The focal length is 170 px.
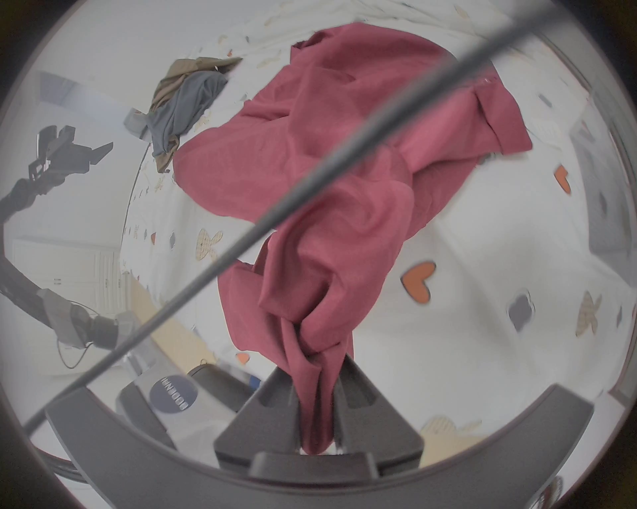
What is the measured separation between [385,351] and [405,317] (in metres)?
0.042

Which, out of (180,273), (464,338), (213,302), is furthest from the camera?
(180,273)

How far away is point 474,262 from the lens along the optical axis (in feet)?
0.435

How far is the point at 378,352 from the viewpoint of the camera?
0.160 metres

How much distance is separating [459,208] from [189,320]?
466 mm

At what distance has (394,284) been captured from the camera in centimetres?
16.1

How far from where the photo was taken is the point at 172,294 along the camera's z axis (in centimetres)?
31.5

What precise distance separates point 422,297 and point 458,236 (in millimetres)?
71

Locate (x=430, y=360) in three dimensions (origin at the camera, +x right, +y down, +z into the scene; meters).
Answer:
(0.114, 0.108, 0.140)

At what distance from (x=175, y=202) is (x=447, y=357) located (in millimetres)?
586

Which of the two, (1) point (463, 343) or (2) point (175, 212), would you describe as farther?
(2) point (175, 212)

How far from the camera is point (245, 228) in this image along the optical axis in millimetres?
238

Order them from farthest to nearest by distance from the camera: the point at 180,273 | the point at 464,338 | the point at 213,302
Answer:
the point at 180,273, the point at 213,302, the point at 464,338

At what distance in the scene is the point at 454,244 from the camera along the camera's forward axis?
0.466 feet

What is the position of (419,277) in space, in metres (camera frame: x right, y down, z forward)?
(0.099, 0.022, 0.153)

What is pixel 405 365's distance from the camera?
5.86 inches

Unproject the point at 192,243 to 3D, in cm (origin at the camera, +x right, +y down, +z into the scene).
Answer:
(-24.9, -2.3, 29.3)

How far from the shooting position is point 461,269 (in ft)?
0.451

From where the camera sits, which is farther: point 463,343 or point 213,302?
point 213,302

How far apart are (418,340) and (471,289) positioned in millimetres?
73

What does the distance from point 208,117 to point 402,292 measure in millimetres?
613

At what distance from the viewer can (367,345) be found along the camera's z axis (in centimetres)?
16.5

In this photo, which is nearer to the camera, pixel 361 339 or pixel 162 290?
pixel 361 339
